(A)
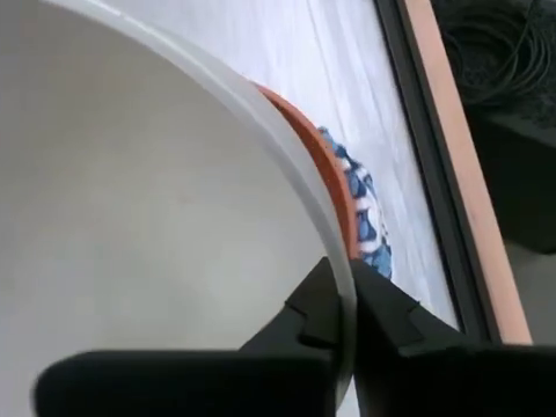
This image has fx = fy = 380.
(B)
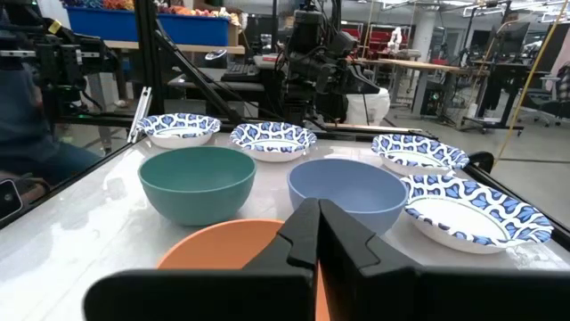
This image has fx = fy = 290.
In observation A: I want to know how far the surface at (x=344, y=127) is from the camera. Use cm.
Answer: 31.7cm
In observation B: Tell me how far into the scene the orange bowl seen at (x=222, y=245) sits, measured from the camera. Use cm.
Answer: 25.8cm
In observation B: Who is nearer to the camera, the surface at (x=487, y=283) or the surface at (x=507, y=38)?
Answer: the surface at (x=487, y=283)
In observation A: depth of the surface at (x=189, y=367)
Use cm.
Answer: 3.4cm
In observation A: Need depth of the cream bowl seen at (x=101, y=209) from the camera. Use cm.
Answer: 13.2cm
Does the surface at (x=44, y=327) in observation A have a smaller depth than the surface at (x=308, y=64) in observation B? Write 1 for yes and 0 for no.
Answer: 1
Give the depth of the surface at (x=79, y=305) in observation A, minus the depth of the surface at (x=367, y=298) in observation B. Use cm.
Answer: 8.8cm
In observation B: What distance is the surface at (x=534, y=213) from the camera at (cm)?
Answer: 38.1cm
